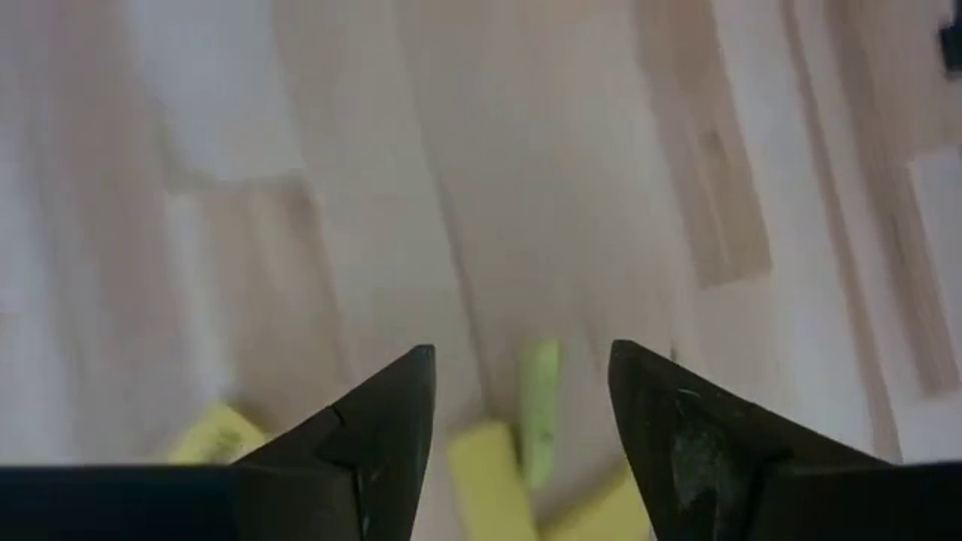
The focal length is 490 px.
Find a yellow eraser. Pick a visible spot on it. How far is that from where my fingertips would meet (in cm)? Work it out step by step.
Where the fingertips would meet: at (529, 360), depth ≈ 11.0 cm
Yellow eraser: at (486, 474), depth ≈ 16.3 cm
Ahead = object depth - fingertip depth = 16.3 - 11.0 = 5.3 cm
Right of the fingertips ≈ -0.9 cm
Down from the fingertips ≈ 4.8 cm
Total distance = √(ahead² + right² + down²) = √(5.3² + (-0.9)² + 4.8²) = 7.2 cm
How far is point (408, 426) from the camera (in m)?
0.077
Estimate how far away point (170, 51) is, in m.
0.157
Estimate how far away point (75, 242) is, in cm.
14.8
